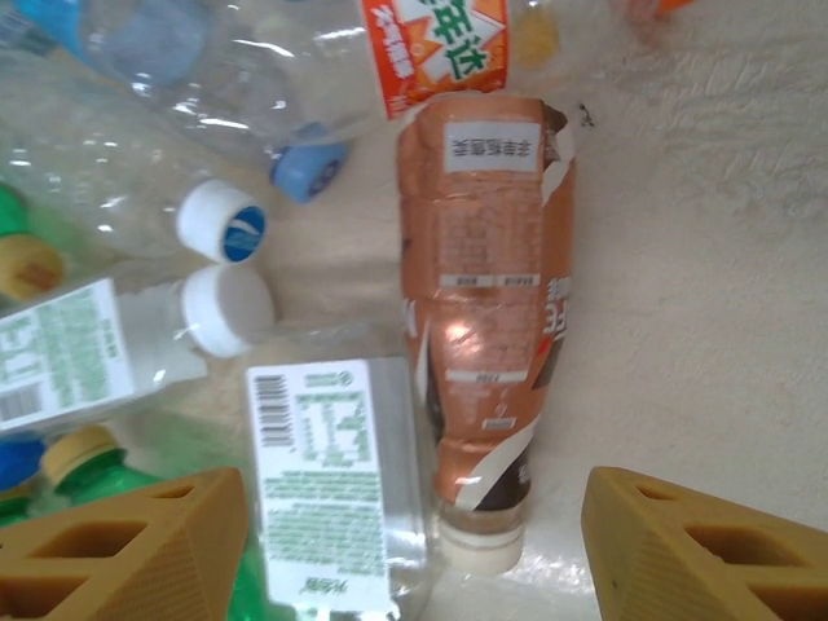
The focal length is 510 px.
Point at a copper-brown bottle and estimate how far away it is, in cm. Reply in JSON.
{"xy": [485, 325], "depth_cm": 15.6}
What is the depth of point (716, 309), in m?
0.183
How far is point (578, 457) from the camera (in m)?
0.199
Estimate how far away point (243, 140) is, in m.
0.209
